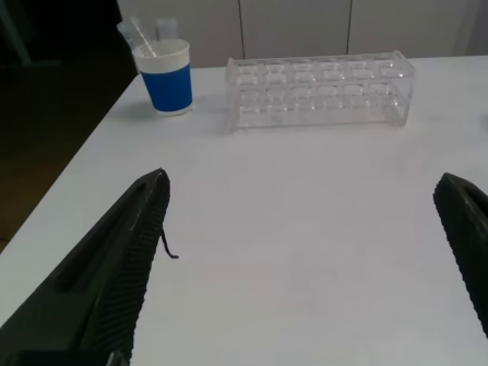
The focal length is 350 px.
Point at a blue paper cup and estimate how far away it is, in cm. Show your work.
Location: (164, 70)
Edge pixels: (160, 41), (166, 115)
Span in pixels = sqrt((166 - 160)^2 + (115 - 41)^2) = 74 px
True span: about 10.5 cm
Depth = focal length * true span / span in pixels = 350 * 10.5 / 74 = 49.7 cm
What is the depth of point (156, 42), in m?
0.507
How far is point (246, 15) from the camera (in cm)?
124.4
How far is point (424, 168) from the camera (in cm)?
40.0
